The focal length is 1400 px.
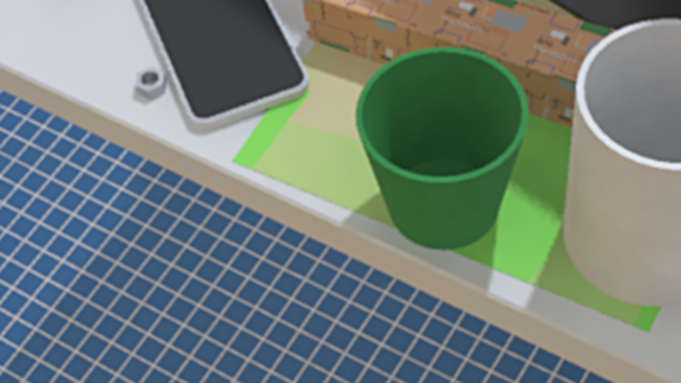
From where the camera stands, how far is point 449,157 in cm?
75.5

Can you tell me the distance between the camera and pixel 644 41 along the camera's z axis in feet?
2.175

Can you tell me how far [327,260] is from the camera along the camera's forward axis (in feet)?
5.785

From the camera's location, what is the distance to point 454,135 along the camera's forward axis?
742 millimetres

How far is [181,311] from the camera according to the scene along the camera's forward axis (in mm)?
1736

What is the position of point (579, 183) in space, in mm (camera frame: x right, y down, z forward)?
(111, -4, 665)

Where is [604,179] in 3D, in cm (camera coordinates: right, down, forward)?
(11.8, -0.5, 63.8)

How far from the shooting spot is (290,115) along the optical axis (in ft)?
2.580

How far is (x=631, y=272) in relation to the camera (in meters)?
0.681

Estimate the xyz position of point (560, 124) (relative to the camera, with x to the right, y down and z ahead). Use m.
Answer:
(0.119, -0.037, 0.768)

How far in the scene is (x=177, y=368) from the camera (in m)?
1.690

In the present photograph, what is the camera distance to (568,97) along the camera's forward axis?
746 mm
